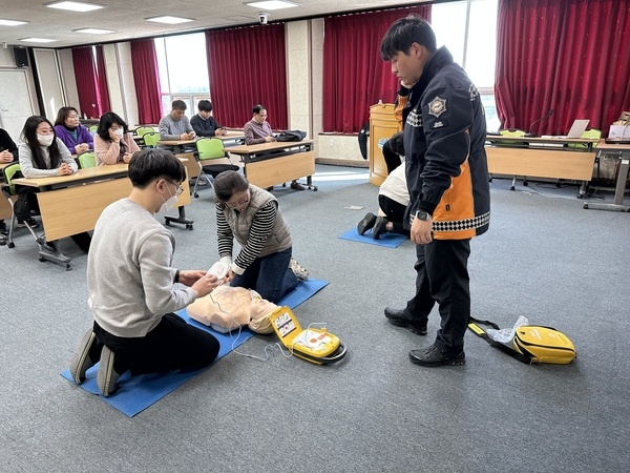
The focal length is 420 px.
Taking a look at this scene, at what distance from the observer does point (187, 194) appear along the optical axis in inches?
172

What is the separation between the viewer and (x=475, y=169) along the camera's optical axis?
168 cm

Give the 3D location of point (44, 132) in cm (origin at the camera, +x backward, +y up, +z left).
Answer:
(-349, 86, 226)

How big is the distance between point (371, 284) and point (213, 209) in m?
2.72

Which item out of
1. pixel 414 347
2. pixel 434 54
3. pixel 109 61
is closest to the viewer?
pixel 434 54

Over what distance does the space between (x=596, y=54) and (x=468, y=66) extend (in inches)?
64.0

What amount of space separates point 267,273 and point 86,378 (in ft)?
3.58

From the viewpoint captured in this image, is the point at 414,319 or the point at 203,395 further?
the point at 414,319

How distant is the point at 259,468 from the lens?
57.8 inches

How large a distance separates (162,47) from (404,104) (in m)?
8.84

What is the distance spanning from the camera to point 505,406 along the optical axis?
5.72ft

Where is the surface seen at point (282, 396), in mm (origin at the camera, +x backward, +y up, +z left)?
(-1823, -699, 140)

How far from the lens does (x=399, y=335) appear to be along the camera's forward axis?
7.48 ft

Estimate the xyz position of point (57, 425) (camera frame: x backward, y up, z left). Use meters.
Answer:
(-1.67, -0.75, 1.03)

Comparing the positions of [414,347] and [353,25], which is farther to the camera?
[353,25]

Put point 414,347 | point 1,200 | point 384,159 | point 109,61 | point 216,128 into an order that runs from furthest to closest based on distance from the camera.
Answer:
1. point 109,61
2. point 216,128
3. point 384,159
4. point 1,200
5. point 414,347

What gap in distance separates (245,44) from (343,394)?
7521 mm

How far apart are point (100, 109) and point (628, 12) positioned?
34.5 feet

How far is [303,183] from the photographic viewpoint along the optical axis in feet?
20.8

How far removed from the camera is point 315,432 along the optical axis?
163 centimetres

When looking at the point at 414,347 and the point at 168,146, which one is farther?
the point at 168,146

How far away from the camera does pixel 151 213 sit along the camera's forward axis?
1.65 m

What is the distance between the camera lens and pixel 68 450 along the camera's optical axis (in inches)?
61.0
